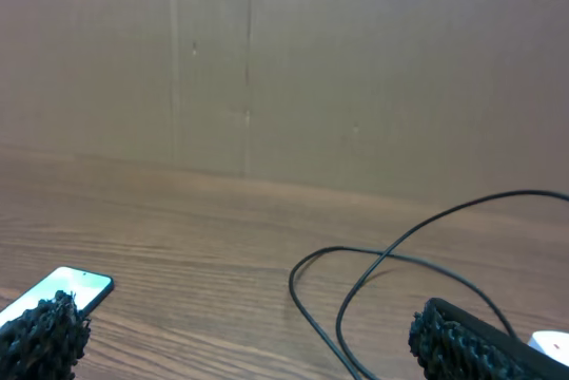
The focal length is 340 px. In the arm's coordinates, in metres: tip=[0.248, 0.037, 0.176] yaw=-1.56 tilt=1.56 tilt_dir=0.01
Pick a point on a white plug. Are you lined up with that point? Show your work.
White plug: at (567, 347)
Where the gripper would land, going straight down: below the image
Error right in the image ≈ 0.271 m
Error up in the image ≈ 0.135 m
Image right, in the arm's axes = (cos(yaw), sin(yaw)) = (cos(-1.56), sin(-1.56)) = (0.011, -1.000)
Image up, in the arm's axes = (-sin(yaw), cos(yaw)) = (1.000, 0.011)
Move = error right · image right + error up · image up = 0.271 · (0.011, -1.000) + 0.135 · (1.000, 0.011) = (0.138, -0.270) m
Target = tip + move = (0.248, 0.037) + (0.138, -0.270) = (0.386, -0.233) m
Length of the move = √(0.138² + (-0.270)²) = 0.303 m
Lined up (within 0.02 m)? 0.303 ≥ 0.02, so no
